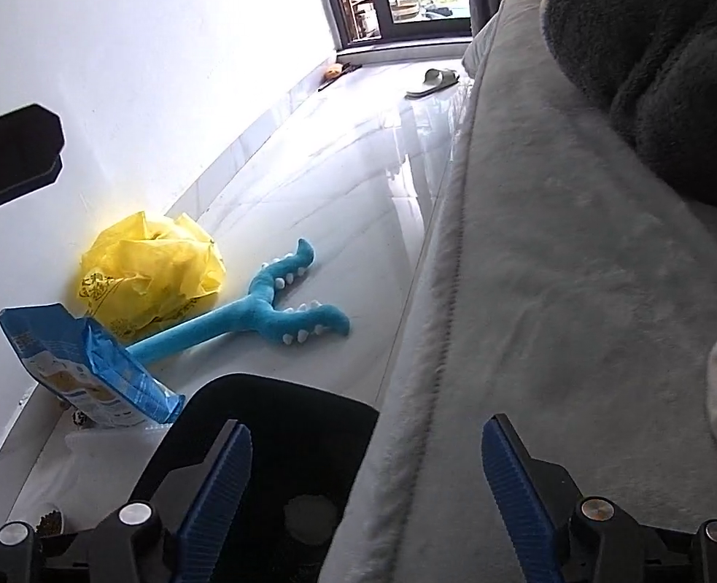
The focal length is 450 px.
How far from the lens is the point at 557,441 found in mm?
143

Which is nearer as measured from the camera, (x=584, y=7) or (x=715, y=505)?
(x=715, y=505)

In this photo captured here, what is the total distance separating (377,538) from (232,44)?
159.6 centimetres

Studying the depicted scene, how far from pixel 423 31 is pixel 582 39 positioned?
2.055m

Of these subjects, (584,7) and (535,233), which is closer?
(535,233)

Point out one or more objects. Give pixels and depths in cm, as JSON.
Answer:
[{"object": "blue plush toy", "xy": [251, 317], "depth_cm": 83.9}, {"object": "yellow plastic bag", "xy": [152, 269], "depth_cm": 88.1}, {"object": "dark bin", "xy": [287, 471], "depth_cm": 53.9}]

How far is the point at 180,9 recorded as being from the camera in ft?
3.557

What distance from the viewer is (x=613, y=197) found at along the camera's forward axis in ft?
0.767

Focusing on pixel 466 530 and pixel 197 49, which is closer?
pixel 466 530

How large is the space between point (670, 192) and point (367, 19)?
2.294 metres

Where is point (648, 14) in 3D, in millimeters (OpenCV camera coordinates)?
(197, -192, 215)

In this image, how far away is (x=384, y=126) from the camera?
4.645 ft

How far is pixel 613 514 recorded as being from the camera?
0.221ft

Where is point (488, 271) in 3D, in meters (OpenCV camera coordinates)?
(0.066, -0.010, 0.223)

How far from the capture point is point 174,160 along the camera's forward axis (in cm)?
117.3

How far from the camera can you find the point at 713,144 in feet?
0.627

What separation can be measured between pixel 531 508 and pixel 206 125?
4.675 feet

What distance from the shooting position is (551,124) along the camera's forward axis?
1.041ft
